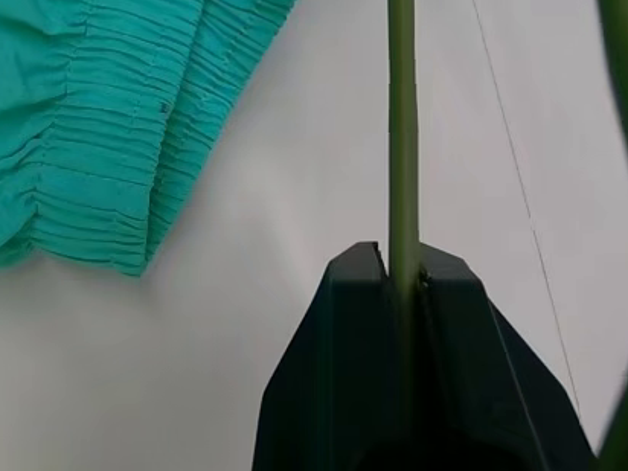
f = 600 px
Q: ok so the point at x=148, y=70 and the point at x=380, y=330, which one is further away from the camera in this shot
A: the point at x=148, y=70
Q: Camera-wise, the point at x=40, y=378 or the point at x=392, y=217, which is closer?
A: the point at x=392, y=217
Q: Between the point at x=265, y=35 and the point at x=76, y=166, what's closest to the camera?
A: the point at x=76, y=166
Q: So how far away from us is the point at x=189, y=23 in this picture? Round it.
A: 13 cm
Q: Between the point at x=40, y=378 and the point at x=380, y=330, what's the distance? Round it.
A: 9 cm
